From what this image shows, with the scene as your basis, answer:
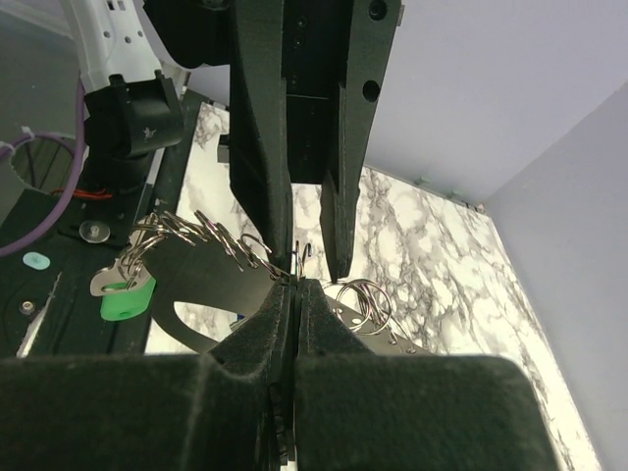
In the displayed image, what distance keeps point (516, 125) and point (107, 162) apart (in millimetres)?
766

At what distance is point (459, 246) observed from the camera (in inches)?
30.71

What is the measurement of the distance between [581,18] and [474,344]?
1.883 ft

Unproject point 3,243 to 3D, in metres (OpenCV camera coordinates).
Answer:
(-0.304, 0.005, 0.368)

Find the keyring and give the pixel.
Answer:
(367, 306)

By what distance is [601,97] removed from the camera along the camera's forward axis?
75.7 centimetres

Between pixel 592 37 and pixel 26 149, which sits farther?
pixel 592 37

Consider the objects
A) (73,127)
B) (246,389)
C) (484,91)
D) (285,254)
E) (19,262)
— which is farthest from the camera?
(484,91)

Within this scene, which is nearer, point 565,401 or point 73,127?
point 73,127

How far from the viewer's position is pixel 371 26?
15.9 cm

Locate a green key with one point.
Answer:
(126, 299)

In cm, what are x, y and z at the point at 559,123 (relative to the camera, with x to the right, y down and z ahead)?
(51.1, -24.2, 80.0)

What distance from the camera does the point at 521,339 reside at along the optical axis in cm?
70.1

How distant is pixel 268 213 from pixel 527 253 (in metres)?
0.833

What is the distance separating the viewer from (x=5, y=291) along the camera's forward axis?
13.61 inches

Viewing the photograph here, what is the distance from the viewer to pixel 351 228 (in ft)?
0.515

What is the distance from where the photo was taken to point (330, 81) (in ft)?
0.567

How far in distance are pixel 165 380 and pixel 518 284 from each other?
900mm

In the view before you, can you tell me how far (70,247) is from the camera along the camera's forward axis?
0.398 meters
